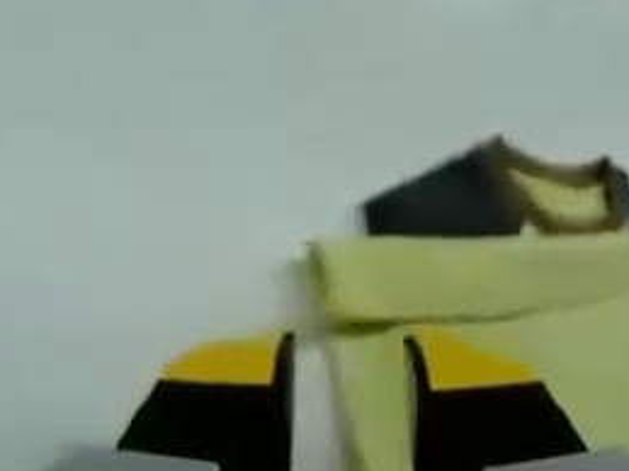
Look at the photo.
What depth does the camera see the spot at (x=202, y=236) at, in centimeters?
about 18.8 centimeters

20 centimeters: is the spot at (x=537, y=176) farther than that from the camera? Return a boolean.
true

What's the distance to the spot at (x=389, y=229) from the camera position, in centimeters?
about 22.4 centimeters

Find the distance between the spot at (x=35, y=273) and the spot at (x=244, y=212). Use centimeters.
about 8.3 centimeters

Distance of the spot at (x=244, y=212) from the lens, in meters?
about 0.200 meters

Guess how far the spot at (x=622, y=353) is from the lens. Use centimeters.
about 26.8 centimeters

